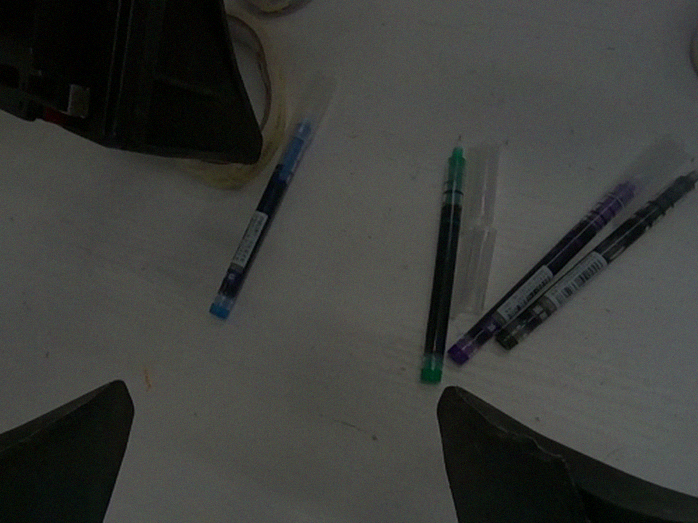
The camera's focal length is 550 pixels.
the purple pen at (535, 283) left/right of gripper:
Right.
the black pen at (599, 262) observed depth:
24.1 cm.
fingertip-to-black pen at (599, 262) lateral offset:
Right 13.6 cm.
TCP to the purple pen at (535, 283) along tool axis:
9.3 cm.
